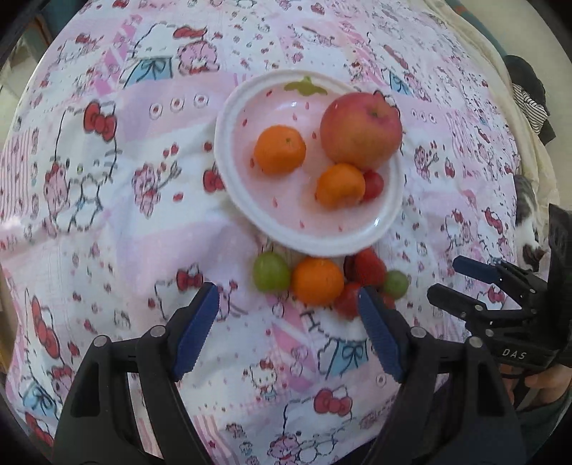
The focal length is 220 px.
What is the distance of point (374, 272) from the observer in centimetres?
17.9

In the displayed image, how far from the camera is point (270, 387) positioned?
0.14 meters

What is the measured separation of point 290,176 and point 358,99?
9.6cm

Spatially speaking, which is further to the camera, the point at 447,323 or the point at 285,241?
the point at 447,323

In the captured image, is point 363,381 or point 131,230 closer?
point 131,230

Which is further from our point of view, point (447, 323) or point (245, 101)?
point (447, 323)

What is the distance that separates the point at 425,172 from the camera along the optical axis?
247mm

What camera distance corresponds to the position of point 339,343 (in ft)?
0.57

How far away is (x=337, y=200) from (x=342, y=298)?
83 mm

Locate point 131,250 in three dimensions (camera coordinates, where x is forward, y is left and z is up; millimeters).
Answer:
(137, 119, -16)

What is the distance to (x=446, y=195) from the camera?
247mm

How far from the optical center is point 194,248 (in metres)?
0.15

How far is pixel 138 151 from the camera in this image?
0.16 metres

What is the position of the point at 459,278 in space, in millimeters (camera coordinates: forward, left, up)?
(242, -250, -70)

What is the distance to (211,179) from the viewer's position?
0.17 m

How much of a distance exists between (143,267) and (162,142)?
0.11 meters

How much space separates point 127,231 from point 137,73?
0.16 m

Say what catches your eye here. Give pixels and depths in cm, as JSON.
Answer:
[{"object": "large red apple", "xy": [361, 127], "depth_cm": 15.9}, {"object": "strawberry", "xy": [368, 268], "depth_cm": 17.9}, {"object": "small red fruit", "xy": [374, 184], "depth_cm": 20.1}, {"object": "white plate", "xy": [229, 118], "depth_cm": 16.7}, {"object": "green grape", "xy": [271, 272], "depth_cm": 16.2}]
